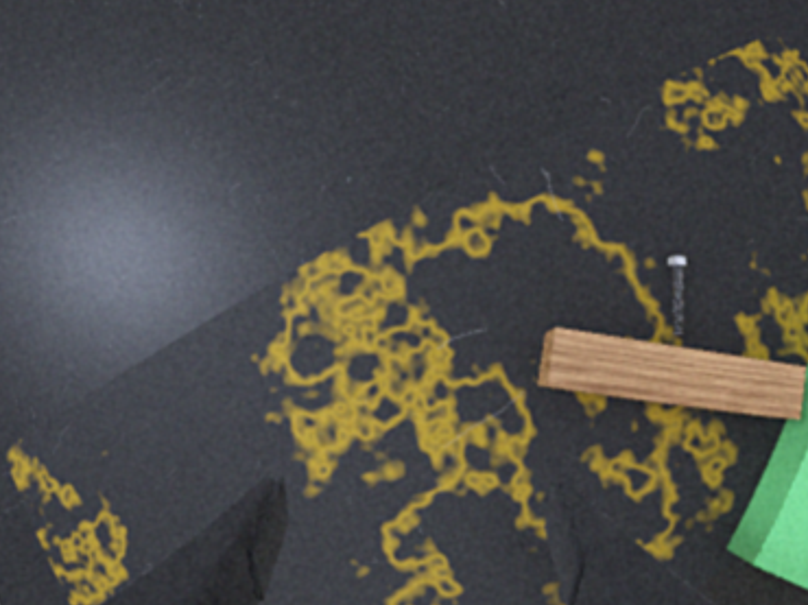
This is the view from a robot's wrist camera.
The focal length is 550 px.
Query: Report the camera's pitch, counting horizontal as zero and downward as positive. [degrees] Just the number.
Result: 80
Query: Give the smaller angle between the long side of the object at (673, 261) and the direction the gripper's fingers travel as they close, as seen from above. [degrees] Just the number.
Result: 88
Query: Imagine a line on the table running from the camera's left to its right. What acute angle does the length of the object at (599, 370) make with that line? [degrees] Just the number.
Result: 10
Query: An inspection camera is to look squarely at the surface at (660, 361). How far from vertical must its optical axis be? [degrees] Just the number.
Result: 0
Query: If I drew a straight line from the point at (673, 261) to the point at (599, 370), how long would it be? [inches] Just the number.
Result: 2.6
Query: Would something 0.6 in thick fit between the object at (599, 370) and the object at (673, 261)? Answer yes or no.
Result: No.
